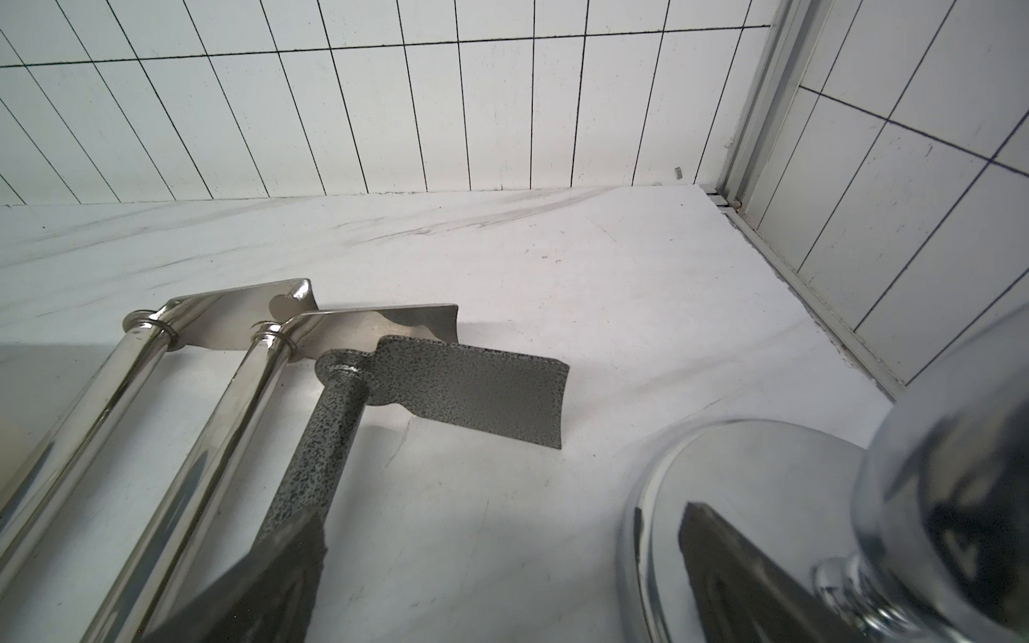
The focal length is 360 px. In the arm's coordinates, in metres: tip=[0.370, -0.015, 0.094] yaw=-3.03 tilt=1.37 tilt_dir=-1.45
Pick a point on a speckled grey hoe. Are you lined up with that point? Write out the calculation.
Speckled grey hoe: pixel (494, 391)
Spot straight below the gripper: (504, 622)
Gap right in the picture ≈ -0.005 m
Gap up in the picture ≈ 0.075 m
Picture right, in the arm's axes = (cos(yaw), sin(yaw)) = (cos(-3.03), sin(-3.03)) = (-0.994, -0.111)
Picture up, in the arm's axes = (-sin(yaw), cos(yaw)) = (0.111, -0.994)
Move = gap right × picture right + gap up × picture up = -0.005 × (-0.994, -0.111) + 0.075 × (0.111, -0.994) = (0.013, -0.074) m
Target = tip + move = (0.370, -0.015) + (0.013, -0.074) = (0.383, -0.089) m
Distance to move = √(0.013² + (-0.074)²) = 0.075 m
Lined up (within 0.02 m)? 0.075 ≥ 0.02, so no
